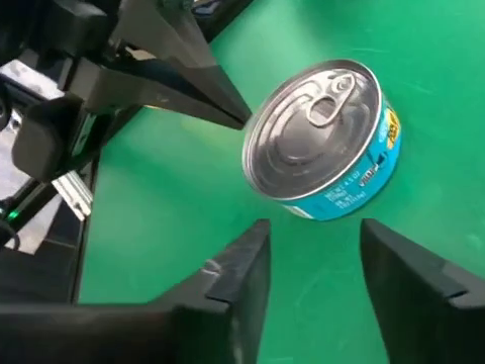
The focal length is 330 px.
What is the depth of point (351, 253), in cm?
16.2
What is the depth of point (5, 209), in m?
0.500
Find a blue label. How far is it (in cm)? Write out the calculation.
Position in the image: (358, 188)
Opposite edges: (310, 217), (400, 127)
Size in pixels = √((400 − 310)² + (217 − 127)²) = 127 px
Real size ≈ 6.4 cm
Depth = focal length × real size ÷ size in pixels = 330 × 6.4 ÷ 127 = 16.6 cm
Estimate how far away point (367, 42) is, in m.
0.227
